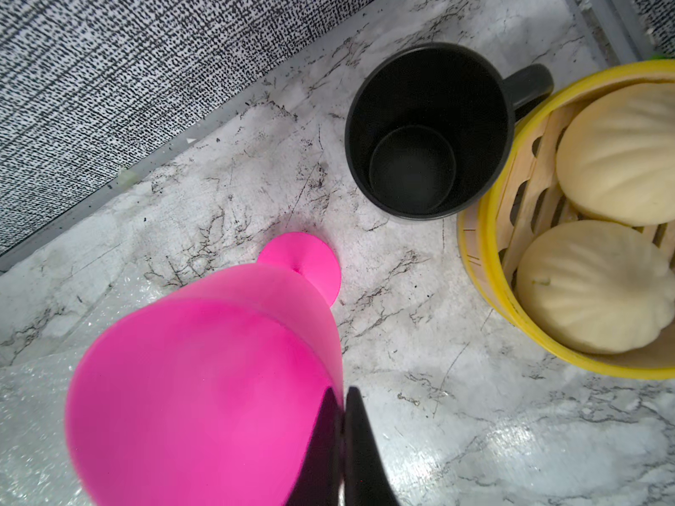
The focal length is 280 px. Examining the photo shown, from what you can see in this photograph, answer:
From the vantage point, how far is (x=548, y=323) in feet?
0.55

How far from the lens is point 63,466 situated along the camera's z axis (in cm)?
31.1

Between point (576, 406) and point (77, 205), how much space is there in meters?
0.48

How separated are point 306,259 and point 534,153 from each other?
0.18 metres

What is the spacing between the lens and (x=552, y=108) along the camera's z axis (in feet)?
0.52

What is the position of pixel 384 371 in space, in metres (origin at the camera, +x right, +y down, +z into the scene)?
(0.041, 0.095, 0.245)

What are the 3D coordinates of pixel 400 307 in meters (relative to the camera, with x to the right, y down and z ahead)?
(0.053, 0.043, 0.240)

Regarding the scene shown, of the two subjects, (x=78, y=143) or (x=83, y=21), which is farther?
(x=78, y=143)

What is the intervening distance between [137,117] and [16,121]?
0.226ft

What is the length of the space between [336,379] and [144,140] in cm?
27.4

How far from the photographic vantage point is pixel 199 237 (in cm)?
27.2

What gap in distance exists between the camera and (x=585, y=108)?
0.17m

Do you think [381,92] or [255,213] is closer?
[381,92]

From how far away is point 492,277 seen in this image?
0.549 ft

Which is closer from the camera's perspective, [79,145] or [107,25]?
[107,25]

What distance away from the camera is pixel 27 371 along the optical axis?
0.32 m

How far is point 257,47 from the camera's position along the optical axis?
0.730 feet

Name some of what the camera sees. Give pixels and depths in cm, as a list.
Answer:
- black mug (426, 131): 22.4 cm
